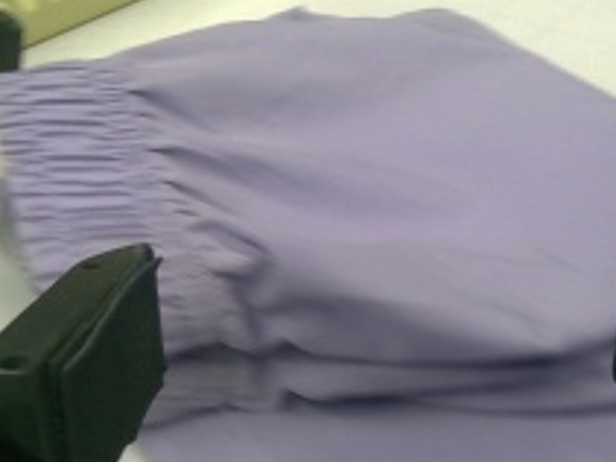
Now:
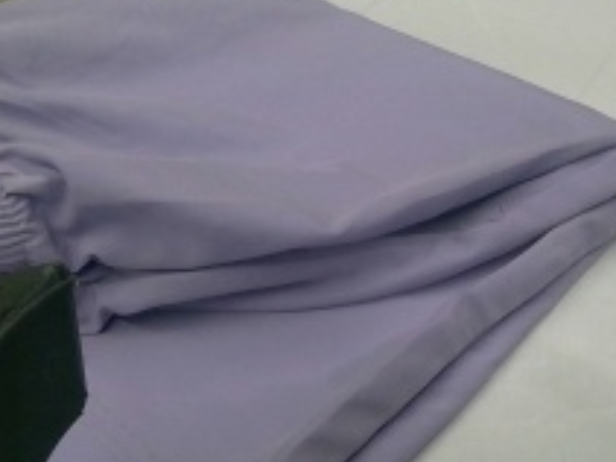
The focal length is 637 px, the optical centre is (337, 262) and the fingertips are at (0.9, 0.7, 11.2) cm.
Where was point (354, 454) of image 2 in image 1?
out of view
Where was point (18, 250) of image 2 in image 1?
[213, 325]
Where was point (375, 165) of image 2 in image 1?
[578, 254]
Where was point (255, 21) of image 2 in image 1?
[433, 62]
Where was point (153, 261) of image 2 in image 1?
[350, 352]
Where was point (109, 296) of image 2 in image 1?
[293, 377]
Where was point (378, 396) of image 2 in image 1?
out of view
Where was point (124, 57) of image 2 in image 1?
[304, 98]
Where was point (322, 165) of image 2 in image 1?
[520, 249]
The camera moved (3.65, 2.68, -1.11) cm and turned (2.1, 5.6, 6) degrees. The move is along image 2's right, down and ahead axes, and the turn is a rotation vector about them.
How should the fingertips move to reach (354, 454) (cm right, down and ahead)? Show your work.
Same point in image 1: out of view, so can't triangulate
Depth by eye: about 13.8 cm
Right of the camera = (x - centre x) * depth / focal length = (354 - 337) * 13.8 / 637 = 0.4 cm
Down from the camera = (y - centre y) * depth / focal length = (454 - 262) * 13.8 / 637 = 4.2 cm
From the fingertips = (right, down, depth) - fingertips = (0.4, 4.2, 13.8) - (0.9, 0.7, 11.2) = (-0.5, 3.5, 2.6) cm
Would the fingertips close on that exact spot? no
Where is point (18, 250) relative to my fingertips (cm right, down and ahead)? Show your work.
Same point in image 1: (213, 325)
Lens distortion: small
Corrected for the turn = (213, 325) rotated by (-2.1, -5.6, -6) degrees = (155, 367)
Parallax in x = 155 - 18 = 137 px
Pixels from centre = 155 - 337 = -182 px
Depth = (focal length * move right - pixels from centre * move ahead) / parallax = (637 * 3.65 - (-182) * (-1.11)) / 137 = (2325.05 - 202.02) / 137 = 2123.03 / 137 = 15.5 cm
Right of the camera = (x - centre x) * depth / focal length = (18 - 337) * 15.5 / 637 = -7.8 cm
Down from the camera = (y - centre y) * depth / focal length = (250 - 262) * 15.5 / 637 = -0.3 cm
From the fingertips = (right, down, depth) - fingertips = (-7.8, -0.3, 15.5) - (0.9, 0.7, 11.2) = (-8.7, -1.0, 4.3) cm
Would the fingertips close on that exact spot? no
